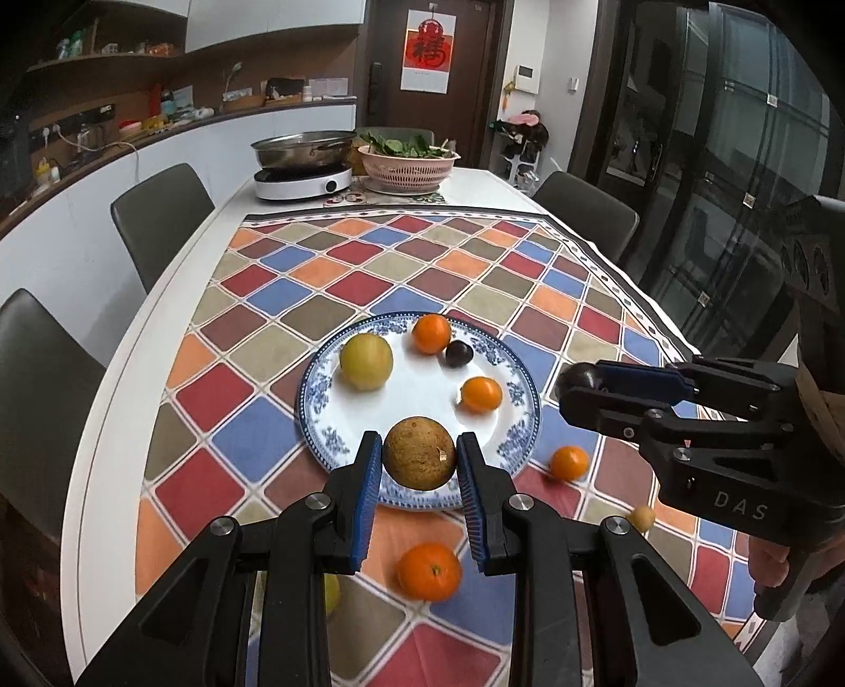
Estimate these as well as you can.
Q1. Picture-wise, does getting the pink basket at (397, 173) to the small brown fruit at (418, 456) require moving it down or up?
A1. Down

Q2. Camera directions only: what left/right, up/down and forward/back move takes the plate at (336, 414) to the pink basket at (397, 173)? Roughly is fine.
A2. 1 inch right, then 18 inches up, then 14 inches forward

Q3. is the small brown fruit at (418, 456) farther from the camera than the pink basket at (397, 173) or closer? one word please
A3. Closer

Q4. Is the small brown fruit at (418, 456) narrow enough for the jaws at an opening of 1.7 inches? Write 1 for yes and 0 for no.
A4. 1

